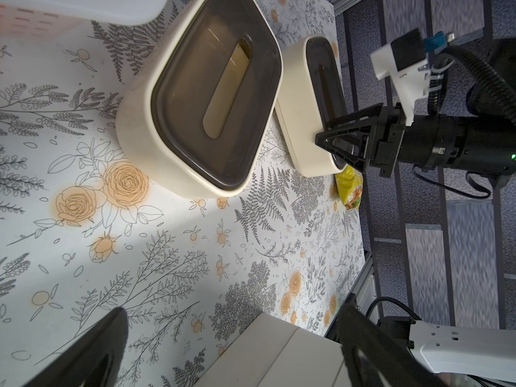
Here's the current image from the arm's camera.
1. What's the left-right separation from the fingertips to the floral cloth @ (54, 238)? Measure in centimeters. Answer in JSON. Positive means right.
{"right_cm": -12.9}
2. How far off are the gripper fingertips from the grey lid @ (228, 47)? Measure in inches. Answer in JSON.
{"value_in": 8.2}
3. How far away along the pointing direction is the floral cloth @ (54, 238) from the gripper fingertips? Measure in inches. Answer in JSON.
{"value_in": 2.6}
